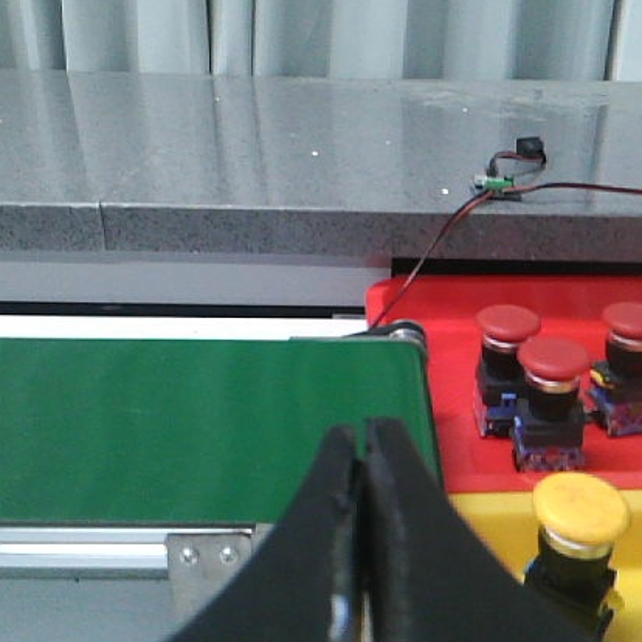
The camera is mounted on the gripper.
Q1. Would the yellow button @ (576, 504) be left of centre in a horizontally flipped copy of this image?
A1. Yes

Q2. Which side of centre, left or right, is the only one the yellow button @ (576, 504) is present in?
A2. Right

